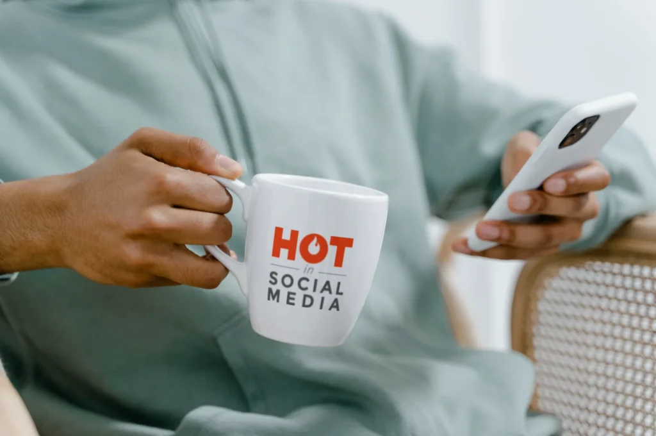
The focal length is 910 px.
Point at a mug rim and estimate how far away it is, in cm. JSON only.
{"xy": [319, 190], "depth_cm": 51.7}
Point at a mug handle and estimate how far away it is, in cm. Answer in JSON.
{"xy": [215, 250], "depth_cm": 54.4}
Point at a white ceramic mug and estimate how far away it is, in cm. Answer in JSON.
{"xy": [306, 255], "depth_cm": 51.2}
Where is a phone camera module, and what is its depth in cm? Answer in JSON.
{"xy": [578, 131], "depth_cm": 59.3}
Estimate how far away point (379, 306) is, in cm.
71.5
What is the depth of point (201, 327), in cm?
65.1
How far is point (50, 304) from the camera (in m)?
0.628
